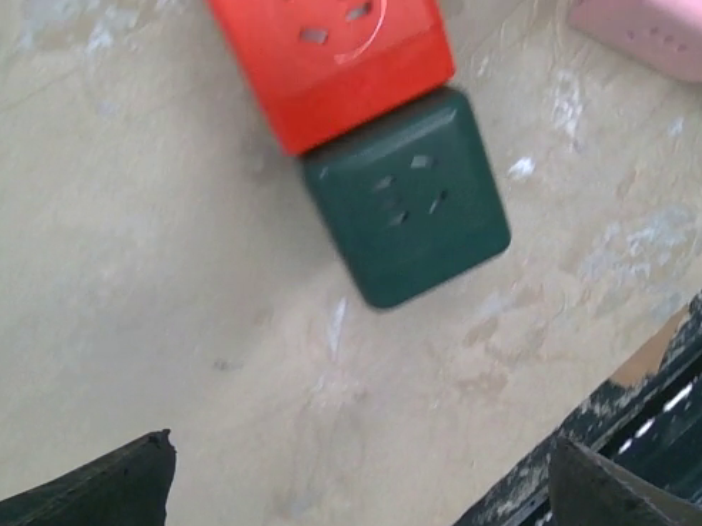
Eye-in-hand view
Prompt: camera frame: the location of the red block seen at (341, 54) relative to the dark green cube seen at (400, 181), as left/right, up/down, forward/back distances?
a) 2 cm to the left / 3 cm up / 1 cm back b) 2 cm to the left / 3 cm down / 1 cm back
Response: a) 2 cm to the left / 3 cm up / 1 cm back

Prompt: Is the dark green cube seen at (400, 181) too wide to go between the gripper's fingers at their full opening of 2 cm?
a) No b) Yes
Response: b) Yes

